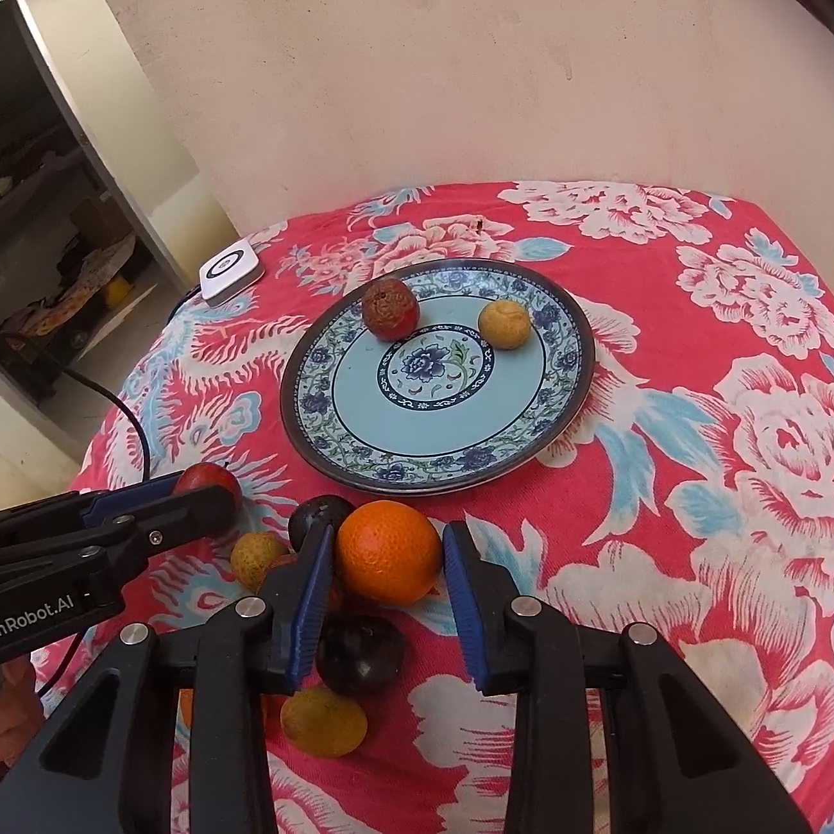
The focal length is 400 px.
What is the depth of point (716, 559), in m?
0.097
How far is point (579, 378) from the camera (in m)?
0.143
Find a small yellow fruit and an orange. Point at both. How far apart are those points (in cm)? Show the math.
Small yellow fruit: pixel (320, 722), depth ≈ 9.3 cm
Orange: pixel (388, 545), depth ≈ 10.9 cm
Gap across the image ≈ 5.8 cm
Depth gap = 10.9 - 9.3 = 1.6 cm
Straight-line distance = sqrt(gap across the image^2 + depth gap^2) = sqrt(5.8^2 + 1.6^2) = 6.0 cm
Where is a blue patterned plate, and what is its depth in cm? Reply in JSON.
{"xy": [430, 412], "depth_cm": 16.9}
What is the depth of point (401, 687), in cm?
11.1
